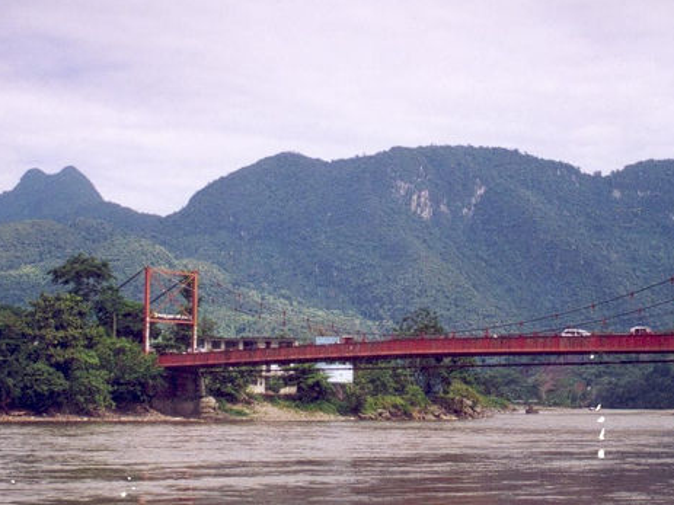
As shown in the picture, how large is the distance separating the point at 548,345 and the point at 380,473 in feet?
141

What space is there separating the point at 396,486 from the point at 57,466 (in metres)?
13.3

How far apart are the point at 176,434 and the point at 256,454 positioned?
21252mm

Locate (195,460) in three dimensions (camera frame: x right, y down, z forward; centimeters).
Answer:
(-523, 771, 4351)

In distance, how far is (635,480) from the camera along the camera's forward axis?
3435cm

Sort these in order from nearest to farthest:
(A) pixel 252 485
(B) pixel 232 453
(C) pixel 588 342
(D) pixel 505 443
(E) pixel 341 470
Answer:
(A) pixel 252 485
(E) pixel 341 470
(B) pixel 232 453
(D) pixel 505 443
(C) pixel 588 342

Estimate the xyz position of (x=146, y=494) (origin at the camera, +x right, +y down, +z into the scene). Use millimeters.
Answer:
(-4684, 5937, 28895)

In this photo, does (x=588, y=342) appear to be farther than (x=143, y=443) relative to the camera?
Yes

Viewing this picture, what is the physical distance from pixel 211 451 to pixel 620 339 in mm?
34372

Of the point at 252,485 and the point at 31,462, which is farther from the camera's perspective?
the point at 31,462

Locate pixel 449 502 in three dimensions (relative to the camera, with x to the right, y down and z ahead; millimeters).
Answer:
(2594, 5794, 27123)

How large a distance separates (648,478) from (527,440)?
31819 mm

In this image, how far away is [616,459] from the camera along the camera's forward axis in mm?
46228

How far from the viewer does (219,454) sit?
47.9 m

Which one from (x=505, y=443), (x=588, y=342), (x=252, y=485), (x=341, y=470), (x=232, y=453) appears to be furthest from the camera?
(x=588, y=342)

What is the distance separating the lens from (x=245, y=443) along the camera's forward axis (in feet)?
195

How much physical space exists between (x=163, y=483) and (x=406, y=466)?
11647 mm

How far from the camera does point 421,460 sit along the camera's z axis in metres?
45.1

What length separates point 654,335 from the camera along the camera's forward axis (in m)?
73.6

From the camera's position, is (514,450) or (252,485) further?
(514,450)

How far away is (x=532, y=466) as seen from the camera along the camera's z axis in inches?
1632

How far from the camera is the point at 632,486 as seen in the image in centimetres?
3211

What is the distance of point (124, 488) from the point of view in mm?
30563
